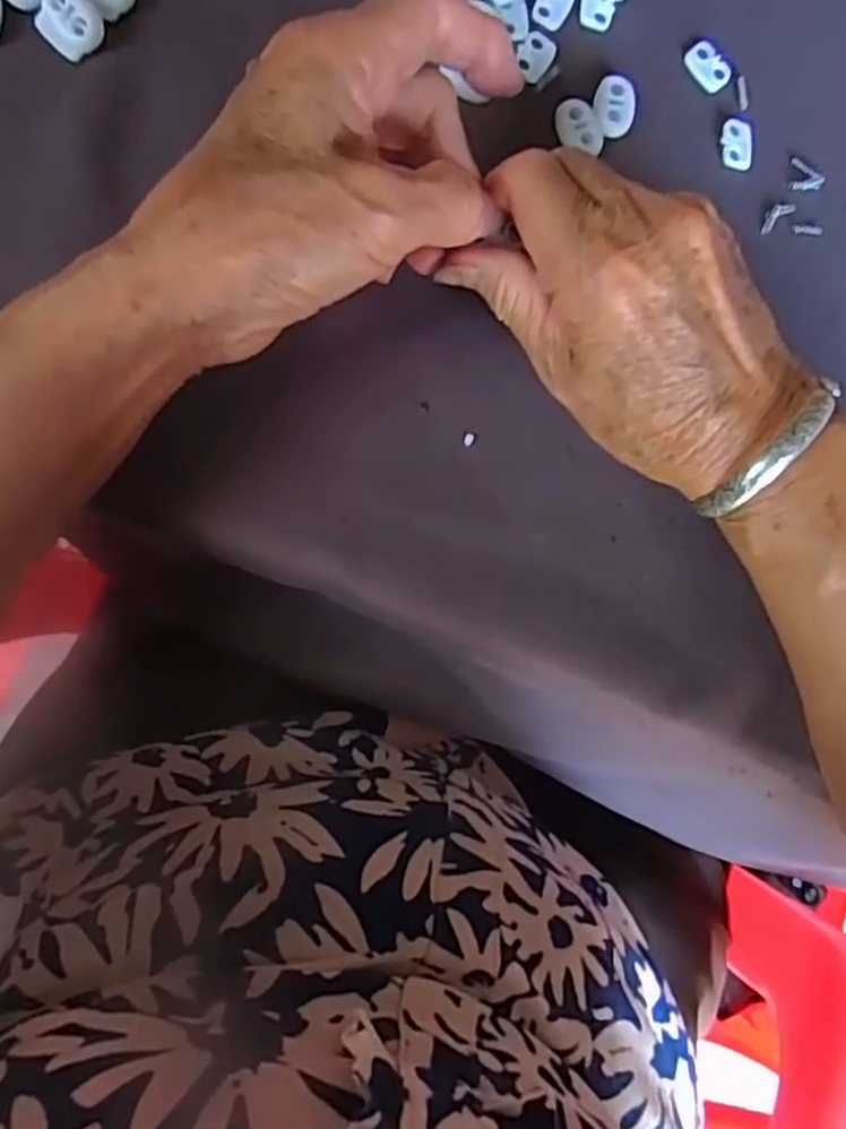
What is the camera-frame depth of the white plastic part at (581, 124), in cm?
29.6
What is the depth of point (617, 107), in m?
0.296
